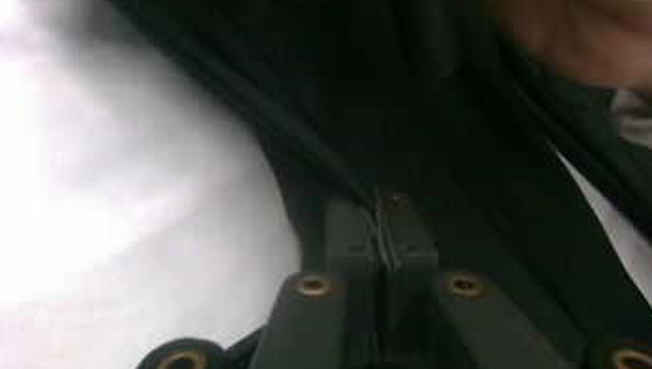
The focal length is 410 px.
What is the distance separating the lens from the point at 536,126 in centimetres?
21.3

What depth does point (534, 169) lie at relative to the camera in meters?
0.20

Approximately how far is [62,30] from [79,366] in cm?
10.0

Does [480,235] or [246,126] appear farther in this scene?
[480,235]

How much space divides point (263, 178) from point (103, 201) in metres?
0.04

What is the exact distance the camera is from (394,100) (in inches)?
7.00

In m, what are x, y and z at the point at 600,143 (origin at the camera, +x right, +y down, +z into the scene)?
(0.158, -0.024, 0.232)

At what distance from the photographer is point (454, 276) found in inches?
2.93

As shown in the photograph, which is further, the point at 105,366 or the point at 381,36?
the point at 381,36

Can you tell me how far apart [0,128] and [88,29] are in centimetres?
4.4

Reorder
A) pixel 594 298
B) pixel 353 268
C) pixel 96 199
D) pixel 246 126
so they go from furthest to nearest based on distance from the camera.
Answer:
pixel 594 298, pixel 246 126, pixel 96 199, pixel 353 268

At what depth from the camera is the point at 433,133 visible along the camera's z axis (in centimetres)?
18.0

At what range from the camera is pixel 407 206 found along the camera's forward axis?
0.10 meters

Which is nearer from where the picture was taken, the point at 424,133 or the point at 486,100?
the point at 424,133

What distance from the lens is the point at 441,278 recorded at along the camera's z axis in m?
0.07

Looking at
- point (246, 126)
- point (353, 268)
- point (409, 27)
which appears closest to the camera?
point (353, 268)

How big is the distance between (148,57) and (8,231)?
2.66 inches

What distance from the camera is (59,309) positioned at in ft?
0.31

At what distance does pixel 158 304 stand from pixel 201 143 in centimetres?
5.1

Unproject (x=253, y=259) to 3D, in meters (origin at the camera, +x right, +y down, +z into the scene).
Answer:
(-0.021, 0.022, 0.119)

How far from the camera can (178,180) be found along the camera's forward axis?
120mm

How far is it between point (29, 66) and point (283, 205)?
3.29 inches

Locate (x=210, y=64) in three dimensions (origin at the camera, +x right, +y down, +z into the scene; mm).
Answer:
(-32, -33, 113)
